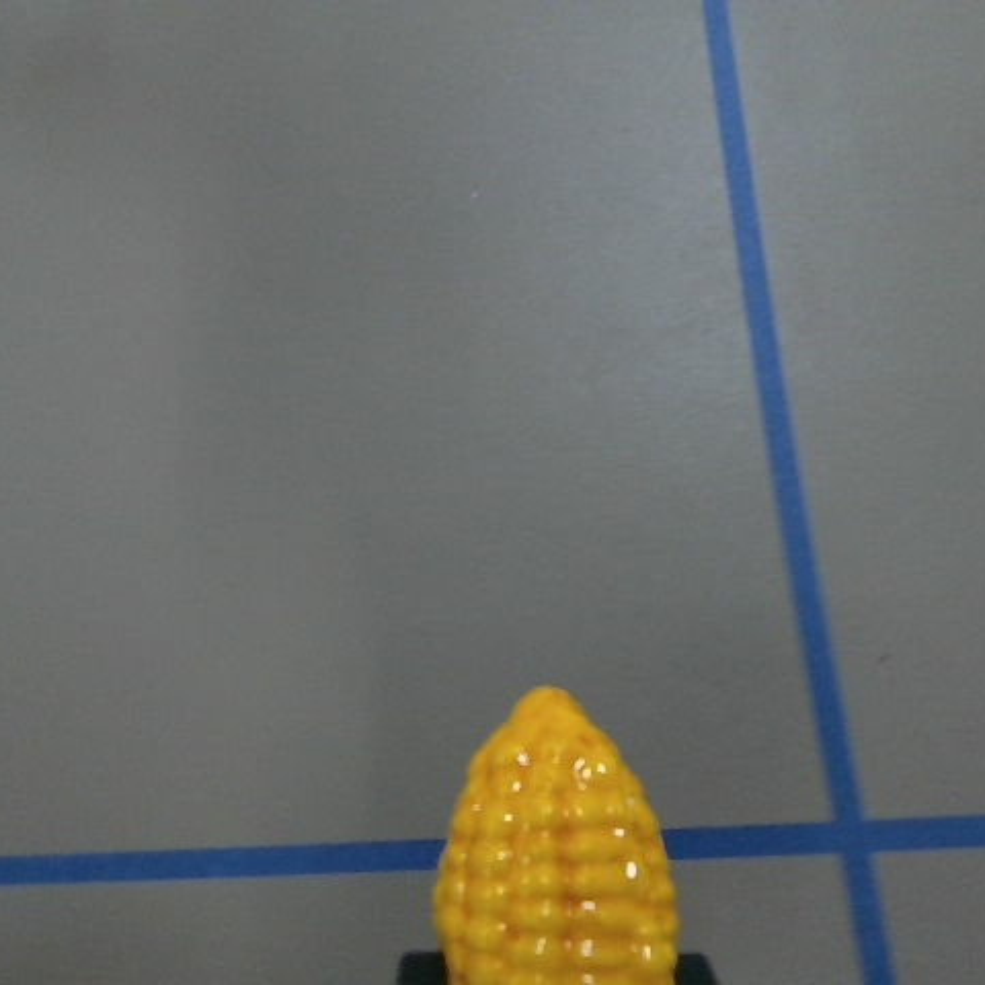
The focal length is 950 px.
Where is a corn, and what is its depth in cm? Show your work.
Pixel: (555, 893)
Edges: (450, 836), (659, 836)
Size in the image = 659 − 450 = 209 px
Real size ≈ 3.8 cm
Distance = focal length × real size ÷ size in the image = 950 × 3.8 ÷ 209 = 17.3 cm
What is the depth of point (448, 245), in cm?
37.9
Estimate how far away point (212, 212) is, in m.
0.398
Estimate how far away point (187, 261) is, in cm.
39.4
